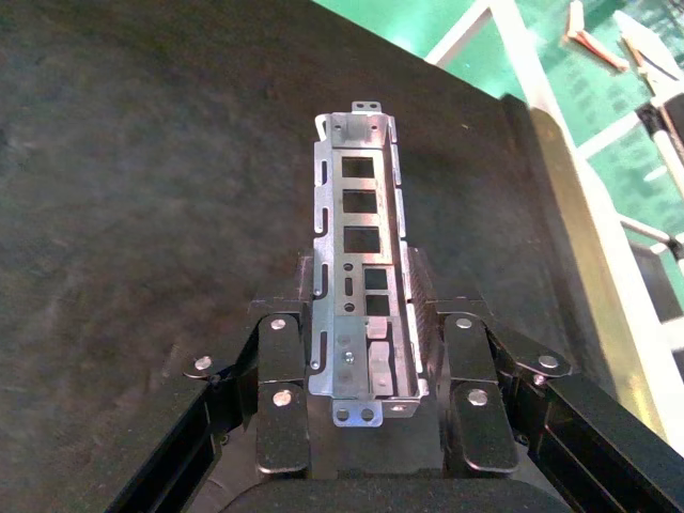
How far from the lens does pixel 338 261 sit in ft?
0.525

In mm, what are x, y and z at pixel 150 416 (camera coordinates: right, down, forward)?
(-37, 31, 88)

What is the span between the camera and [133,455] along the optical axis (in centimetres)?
7.9

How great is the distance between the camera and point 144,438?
83mm

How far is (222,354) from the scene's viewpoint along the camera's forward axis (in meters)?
0.107

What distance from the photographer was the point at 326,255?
0.162 metres

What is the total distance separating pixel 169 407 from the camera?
3.57 inches

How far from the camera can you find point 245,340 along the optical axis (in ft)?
0.369

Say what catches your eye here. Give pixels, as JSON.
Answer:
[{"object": "black felt", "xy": [73, 214]}]

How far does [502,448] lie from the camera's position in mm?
84
